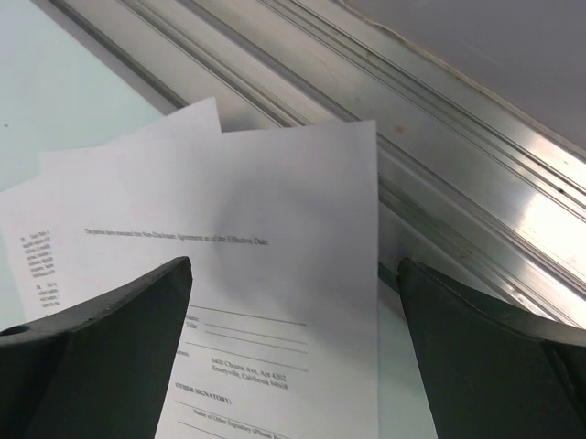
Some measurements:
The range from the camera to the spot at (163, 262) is 187 mm.
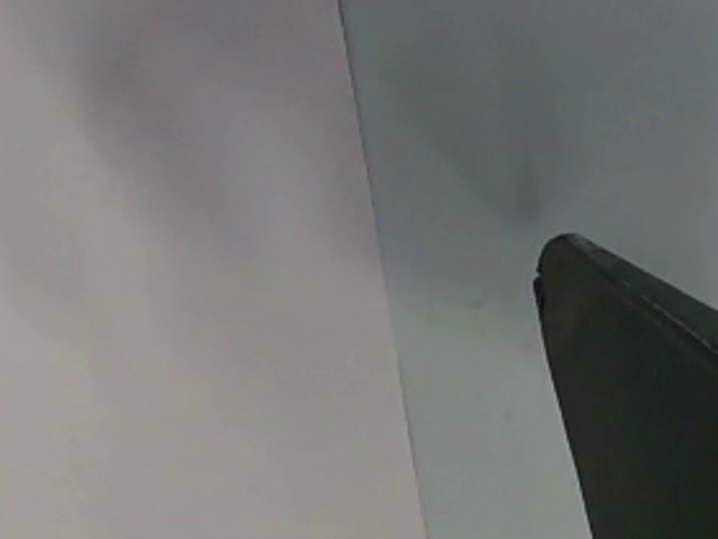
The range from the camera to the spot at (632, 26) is 142 mm.
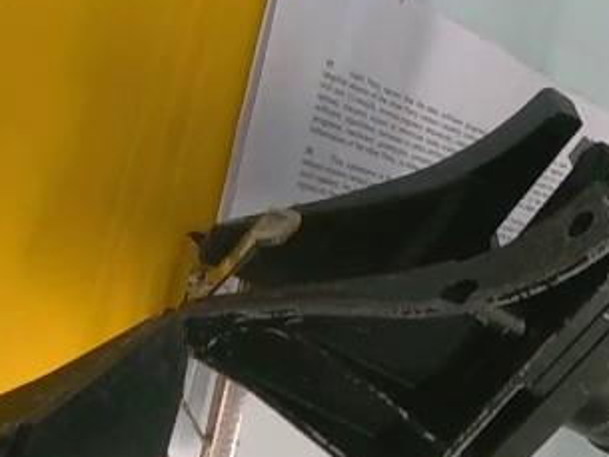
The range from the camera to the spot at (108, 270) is 262 mm.
